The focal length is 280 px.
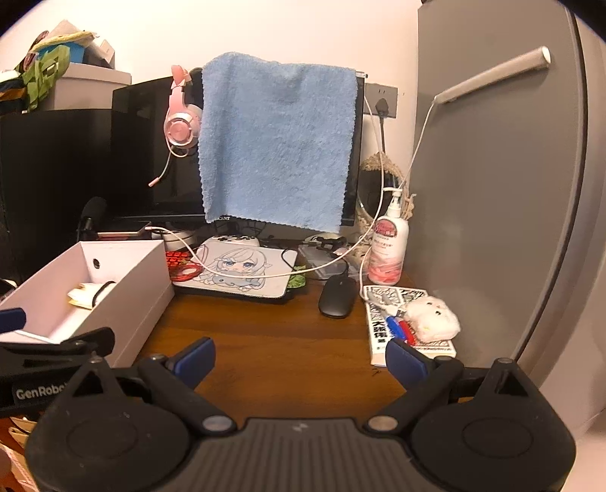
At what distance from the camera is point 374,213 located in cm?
67.1

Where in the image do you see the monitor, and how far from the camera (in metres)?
(152, 151), 0.546 metres

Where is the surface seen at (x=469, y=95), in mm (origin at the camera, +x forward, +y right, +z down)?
(319, 266, -286)

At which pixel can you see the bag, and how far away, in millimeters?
(85, 293), 423 millimeters

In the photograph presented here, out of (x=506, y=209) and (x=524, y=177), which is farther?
(x=506, y=209)

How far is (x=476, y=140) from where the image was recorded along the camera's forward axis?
12.97 inches

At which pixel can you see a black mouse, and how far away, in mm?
(337, 299), 484 mm

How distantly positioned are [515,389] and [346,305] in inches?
16.13

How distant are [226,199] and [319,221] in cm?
21.5

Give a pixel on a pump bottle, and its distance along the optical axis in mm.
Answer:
(388, 246), 530 mm

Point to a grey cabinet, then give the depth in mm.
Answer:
(492, 189), 308 mm

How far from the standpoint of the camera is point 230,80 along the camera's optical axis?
465 mm

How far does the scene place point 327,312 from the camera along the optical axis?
1.540 feet

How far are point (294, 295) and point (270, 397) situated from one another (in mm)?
241

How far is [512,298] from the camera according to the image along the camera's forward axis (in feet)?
0.897

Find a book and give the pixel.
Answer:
[396, 300]

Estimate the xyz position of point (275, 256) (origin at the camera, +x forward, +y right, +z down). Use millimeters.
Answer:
(588, -55, -39)

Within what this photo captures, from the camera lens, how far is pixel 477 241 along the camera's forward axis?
356mm

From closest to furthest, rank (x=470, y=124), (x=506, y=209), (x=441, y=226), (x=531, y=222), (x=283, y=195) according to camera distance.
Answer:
1. (x=531, y=222)
2. (x=506, y=209)
3. (x=470, y=124)
4. (x=441, y=226)
5. (x=283, y=195)

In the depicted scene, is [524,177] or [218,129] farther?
[218,129]

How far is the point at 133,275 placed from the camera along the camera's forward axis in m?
0.356

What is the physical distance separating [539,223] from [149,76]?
932 millimetres

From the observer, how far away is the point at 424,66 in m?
0.461
